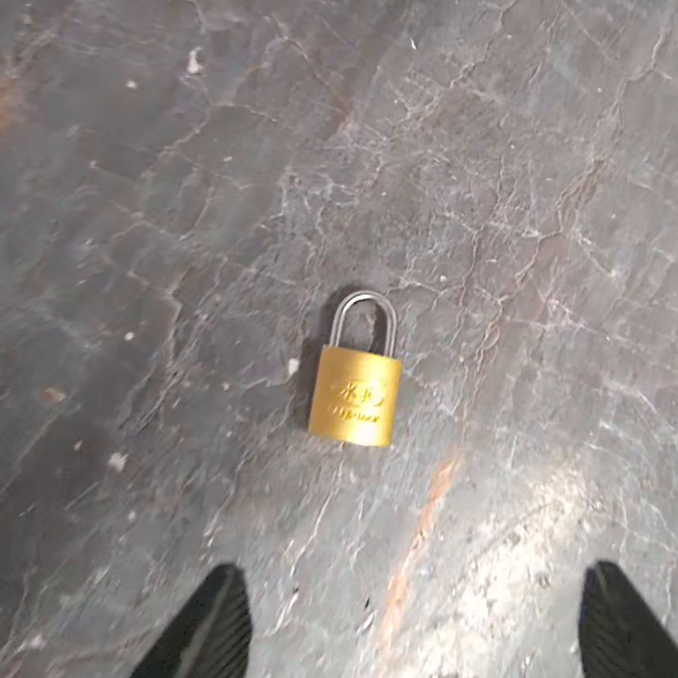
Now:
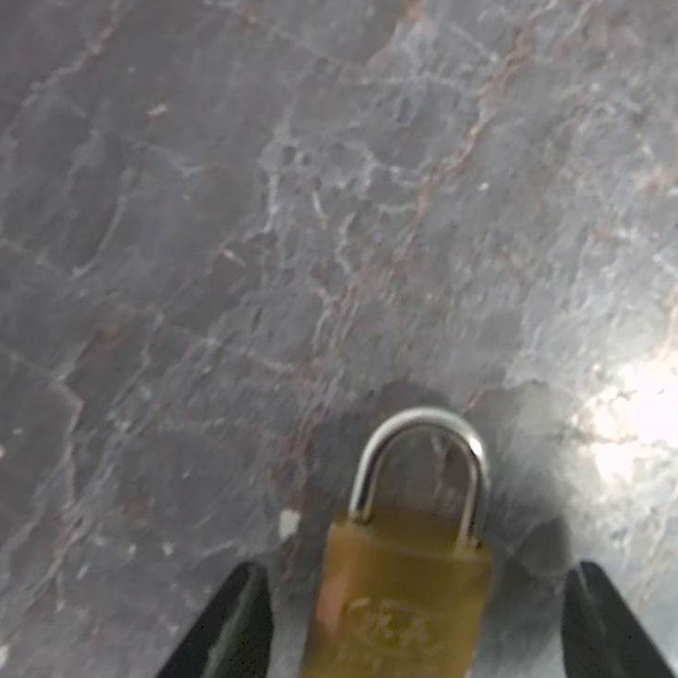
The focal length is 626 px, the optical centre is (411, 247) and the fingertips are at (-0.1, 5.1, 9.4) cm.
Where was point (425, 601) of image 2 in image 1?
[371, 375]
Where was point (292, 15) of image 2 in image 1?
[292, 119]
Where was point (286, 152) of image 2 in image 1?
[290, 178]
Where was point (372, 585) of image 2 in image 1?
[345, 369]
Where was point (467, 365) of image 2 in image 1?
[381, 277]
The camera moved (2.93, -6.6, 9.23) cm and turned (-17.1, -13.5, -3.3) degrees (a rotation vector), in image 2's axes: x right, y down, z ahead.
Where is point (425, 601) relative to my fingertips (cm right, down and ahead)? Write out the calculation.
In image 1: (371, 375)
Lens distortion: small
With the camera's turn undone = (371, 375) rotated by (17.1, 13.5, 3.3) degrees = (518, 188)
Parallax in y = 188 - 601 = -413 px
Pixels from centre = 188 - 247 = -59 px
Depth = (focal length · move down - pixels from centre · move ahead) / parallax = (626 · (-6.6) - (-59) · 9.23) / (-413) = (-4131.6 - (-544.57)) / (-413) = -3587.03 / (-413) = 8.7 cm
Right of the camera ≈ 0.2 cm
Down from the camera ≈ 4.6 cm
Offset = (right, down, depth) - fingertips = (0.2, 4.6, 8.7) - (-0.1, 5.1, 9.4) = (0.3, -0.5, -0.7) cm
Is that point where the fingertips would close? yes
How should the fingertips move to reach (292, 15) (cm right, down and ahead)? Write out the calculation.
In image 1: (292, 119)
Lens distortion: small
With the camera's turn undone = (292, 119) rotated by (17.1, 13.5, 3.3) degrees = (451, -95)
Parallax in x = 451 - 292 = 159 px
Pixels from centre = 451 - 411 = 40 px
Depth = (focal length · move right - pixels from centre · move ahead) / parallax = (626 · 2.93 - 40 · 9.23) / 159 = (1834.18 - 369.2) / 159 = 1464.98 / 159 = 9.2 cm
Right of the camera ≈ -1.8 cm
Down from the camera ≈ -3.2 cm
Offset = (right, down, depth) - fingertips = (-1.8, -3.2, 9.2) - (-0.1, 5.1, 9.4) = (-1.7, -8.3, -0.2) cm
Is that point where the fingertips would close? no
